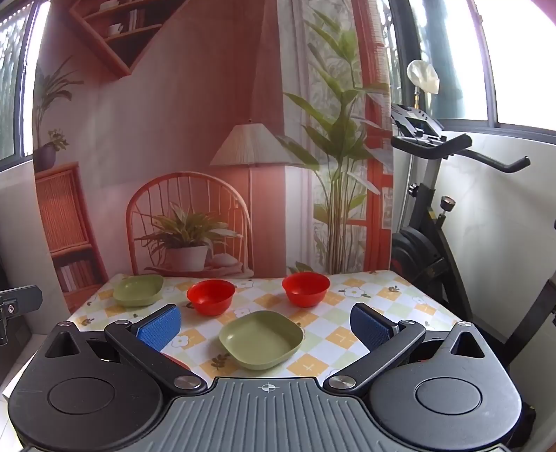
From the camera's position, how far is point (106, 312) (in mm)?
565

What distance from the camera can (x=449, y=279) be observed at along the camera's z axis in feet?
2.439

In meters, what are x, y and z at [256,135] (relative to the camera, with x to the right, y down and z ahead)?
(-0.063, -0.272, 0.753)

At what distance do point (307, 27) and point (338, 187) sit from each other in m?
0.564

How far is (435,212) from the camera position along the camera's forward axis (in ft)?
2.815

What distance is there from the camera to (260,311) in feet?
1.803

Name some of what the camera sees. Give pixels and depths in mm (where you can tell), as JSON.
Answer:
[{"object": "flower-checked tablecloth", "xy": [345, 314]}, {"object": "green square plate", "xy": [139, 289], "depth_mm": 681}, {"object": "printed backdrop", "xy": [207, 139], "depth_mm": 728}, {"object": "exercise bike", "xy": [422, 210], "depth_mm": 872}]

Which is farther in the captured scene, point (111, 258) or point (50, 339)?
point (111, 258)

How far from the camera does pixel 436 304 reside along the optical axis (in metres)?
0.603

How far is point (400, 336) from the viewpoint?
78 mm

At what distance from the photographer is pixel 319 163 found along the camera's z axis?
0.824 meters

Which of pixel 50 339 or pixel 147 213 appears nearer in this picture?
pixel 50 339

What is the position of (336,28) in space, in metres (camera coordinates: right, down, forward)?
(0.208, -0.681, 0.697)

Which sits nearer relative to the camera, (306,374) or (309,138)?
(306,374)

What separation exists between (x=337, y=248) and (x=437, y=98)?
1128 mm

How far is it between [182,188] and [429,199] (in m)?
0.845

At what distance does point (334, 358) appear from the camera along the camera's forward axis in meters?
0.444

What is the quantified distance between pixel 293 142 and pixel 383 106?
36.0 centimetres
